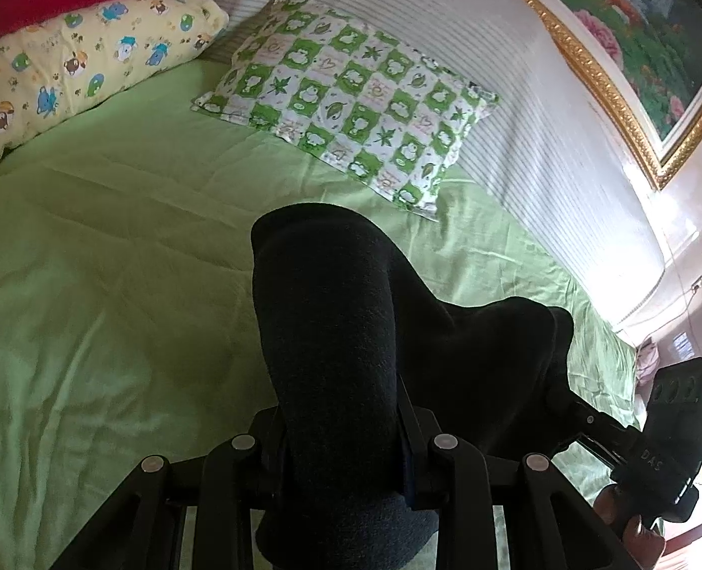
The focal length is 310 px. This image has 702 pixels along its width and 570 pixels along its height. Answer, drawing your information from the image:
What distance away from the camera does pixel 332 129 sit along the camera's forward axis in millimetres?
358

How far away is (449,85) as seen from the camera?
363 millimetres

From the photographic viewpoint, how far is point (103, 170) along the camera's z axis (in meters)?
0.204

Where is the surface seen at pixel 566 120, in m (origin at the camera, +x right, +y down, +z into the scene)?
(0.396, -0.308, 0.406)

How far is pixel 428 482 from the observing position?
0.212 feet

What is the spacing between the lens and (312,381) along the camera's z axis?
0.089 meters

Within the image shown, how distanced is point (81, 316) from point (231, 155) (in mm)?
232

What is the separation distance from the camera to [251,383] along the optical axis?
0.608 ft

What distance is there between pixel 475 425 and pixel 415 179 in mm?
340

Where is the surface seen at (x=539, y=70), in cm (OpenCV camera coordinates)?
(31.3, -36.2, 34.7)

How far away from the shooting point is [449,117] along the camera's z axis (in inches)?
14.93

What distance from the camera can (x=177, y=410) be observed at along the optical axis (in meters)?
0.150

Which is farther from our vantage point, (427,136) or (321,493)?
(427,136)

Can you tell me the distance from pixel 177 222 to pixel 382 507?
9.62 inches

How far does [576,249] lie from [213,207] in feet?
2.342

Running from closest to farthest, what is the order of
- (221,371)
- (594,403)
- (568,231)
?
1. (221,371)
2. (594,403)
3. (568,231)

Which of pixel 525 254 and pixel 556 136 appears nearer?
pixel 556 136
